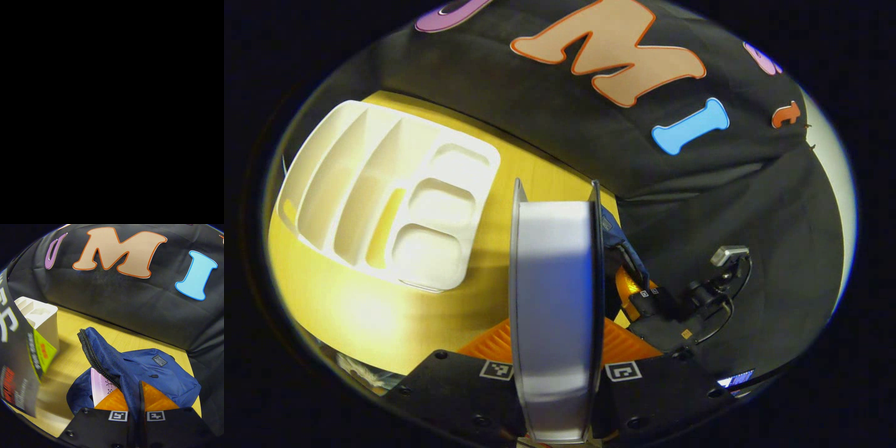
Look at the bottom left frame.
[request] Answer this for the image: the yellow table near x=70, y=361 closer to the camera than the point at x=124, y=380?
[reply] no
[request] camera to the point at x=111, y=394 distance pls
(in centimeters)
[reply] 10.3 cm
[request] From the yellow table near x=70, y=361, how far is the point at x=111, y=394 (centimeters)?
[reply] 31.0 cm
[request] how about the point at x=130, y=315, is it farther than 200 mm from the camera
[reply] yes
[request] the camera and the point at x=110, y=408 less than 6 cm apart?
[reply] no
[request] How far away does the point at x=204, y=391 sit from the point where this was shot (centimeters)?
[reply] 46.4 cm
